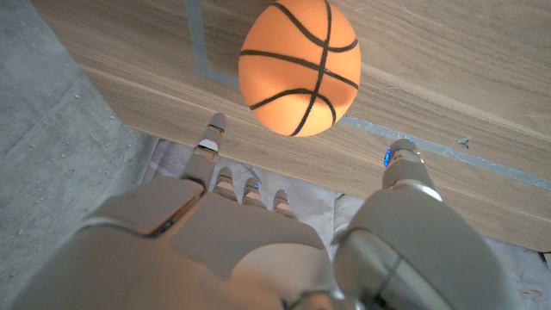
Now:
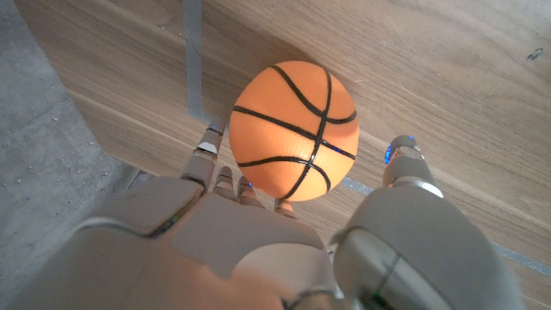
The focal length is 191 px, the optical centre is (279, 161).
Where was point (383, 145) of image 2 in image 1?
[388, 77]
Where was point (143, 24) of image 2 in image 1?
out of view
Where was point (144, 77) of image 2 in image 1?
[148, 40]
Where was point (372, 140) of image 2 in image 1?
[376, 74]
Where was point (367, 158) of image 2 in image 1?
[372, 93]
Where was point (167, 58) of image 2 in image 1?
[168, 15]
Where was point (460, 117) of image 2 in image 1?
[465, 34]
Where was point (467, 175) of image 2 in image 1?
[473, 97]
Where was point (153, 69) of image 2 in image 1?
[156, 29]
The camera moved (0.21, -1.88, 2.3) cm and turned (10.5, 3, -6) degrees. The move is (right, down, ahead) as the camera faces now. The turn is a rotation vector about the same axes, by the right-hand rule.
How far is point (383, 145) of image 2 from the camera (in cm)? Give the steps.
Match in image 1: (388, 77)
Lens distortion: small, but non-square pixels can throw off triangulation
Depth ≈ 23.4 cm
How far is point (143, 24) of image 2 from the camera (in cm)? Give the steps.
Match in image 1: out of view, so can't triangulate
Depth ≈ 20.3 cm
